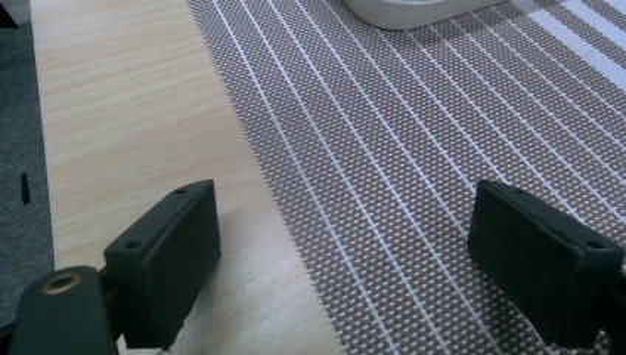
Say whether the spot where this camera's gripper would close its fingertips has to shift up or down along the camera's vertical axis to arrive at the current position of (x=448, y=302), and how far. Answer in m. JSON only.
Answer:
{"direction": "down", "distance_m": 0.029}

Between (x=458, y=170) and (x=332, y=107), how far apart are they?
0.175 feet

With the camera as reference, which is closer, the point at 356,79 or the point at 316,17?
the point at 356,79

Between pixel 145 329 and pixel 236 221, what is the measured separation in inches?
1.83

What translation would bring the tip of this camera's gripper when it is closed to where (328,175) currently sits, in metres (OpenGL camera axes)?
(-0.004, 0.008, -0.001)

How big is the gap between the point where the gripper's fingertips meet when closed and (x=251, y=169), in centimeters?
3.4

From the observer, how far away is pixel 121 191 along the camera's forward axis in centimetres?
11.1

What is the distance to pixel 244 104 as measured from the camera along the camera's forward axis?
130 millimetres

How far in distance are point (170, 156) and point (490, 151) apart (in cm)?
12.0

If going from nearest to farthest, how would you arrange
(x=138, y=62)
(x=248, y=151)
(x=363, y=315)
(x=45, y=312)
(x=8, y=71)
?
(x=45, y=312) < (x=363, y=315) < (x=248, y=151) < (x=138, y=62) < (x=8, y=71)

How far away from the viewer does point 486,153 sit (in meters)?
0.119

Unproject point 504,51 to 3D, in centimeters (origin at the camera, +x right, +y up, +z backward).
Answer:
(8.8, 5.8, -14.7)

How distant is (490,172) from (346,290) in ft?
0.223

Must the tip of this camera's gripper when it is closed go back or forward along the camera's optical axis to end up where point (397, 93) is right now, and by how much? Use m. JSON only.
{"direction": "forward", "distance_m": 0.020}

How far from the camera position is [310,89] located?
0.440ft

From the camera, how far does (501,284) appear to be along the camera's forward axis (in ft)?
0.254

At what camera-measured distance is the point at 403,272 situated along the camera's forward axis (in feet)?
0.321

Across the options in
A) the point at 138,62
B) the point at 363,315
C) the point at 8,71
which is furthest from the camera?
the point at 8,71

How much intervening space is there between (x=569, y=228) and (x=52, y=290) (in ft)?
0.327

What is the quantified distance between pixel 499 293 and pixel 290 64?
11.7cm

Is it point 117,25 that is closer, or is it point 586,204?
point 586,204

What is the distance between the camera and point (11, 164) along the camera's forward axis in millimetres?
874

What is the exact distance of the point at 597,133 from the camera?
0.124 m

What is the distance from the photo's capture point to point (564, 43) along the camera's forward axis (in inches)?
5.92

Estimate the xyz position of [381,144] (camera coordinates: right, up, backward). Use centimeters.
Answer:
(2.6, 1.3, -12.1)

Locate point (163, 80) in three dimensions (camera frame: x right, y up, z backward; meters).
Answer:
(-0.064, 0.041, -0.136)

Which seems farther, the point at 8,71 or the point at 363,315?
the point at 8,71
